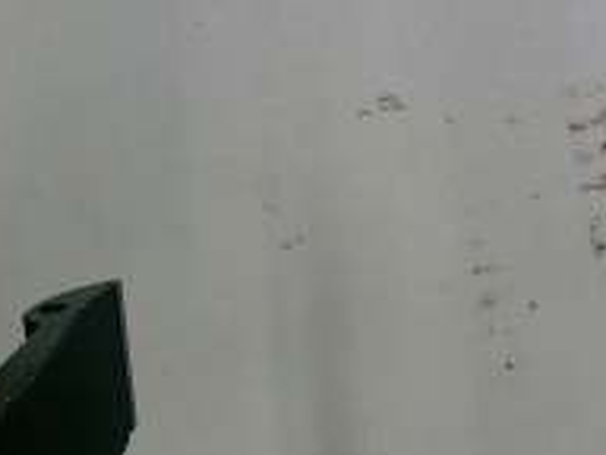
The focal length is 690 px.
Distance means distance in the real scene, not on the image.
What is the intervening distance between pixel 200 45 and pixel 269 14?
2.7cm

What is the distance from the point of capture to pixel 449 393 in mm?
219

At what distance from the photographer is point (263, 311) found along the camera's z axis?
224 mm

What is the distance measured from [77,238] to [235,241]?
0.052 meters

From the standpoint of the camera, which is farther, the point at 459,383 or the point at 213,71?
the point at 213,71

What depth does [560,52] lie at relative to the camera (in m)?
0.243

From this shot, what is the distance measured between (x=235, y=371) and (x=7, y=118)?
0.377ft

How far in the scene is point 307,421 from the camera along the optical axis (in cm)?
21.7

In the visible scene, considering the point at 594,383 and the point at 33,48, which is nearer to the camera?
the point at 594,383

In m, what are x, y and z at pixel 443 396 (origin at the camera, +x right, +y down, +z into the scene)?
(0.046, 0.055, 0.219)

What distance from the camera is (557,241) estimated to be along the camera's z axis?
23.0 cm

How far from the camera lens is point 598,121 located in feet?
0.782

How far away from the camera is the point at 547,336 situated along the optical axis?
0.731 ft

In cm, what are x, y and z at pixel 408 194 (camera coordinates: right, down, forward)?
(3.6, -1.1, 23.3)

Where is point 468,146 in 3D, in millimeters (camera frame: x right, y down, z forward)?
(57, -27, 236)

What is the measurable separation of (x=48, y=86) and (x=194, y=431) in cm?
12.6

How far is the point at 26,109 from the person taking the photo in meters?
0.238

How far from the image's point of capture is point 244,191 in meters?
0.233

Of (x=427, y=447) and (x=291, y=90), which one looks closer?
(x=427, y=447)

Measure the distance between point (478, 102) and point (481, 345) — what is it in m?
0.084

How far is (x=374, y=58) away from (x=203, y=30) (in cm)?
6.0
